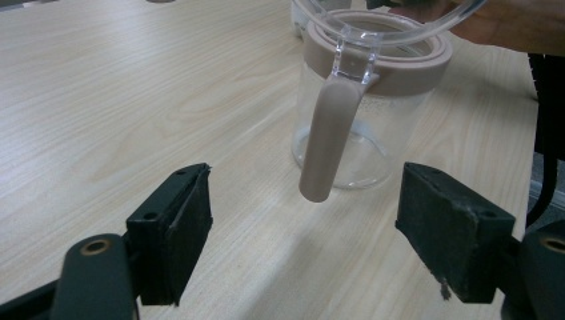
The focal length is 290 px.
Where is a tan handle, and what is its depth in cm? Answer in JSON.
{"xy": [340, 96], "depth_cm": 12.4}
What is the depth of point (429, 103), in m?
0.288
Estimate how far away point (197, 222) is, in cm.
8.9
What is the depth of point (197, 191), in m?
0.089
